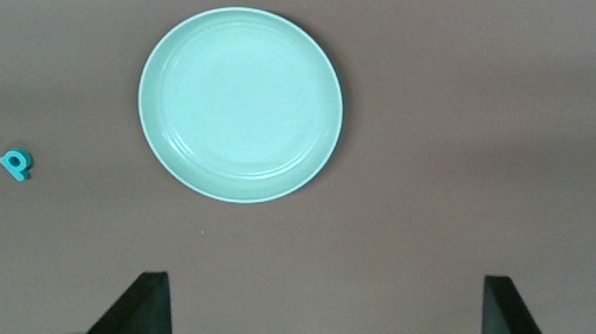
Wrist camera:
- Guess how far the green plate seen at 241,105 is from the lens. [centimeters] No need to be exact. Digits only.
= 54
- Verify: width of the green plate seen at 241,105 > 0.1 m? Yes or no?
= yes
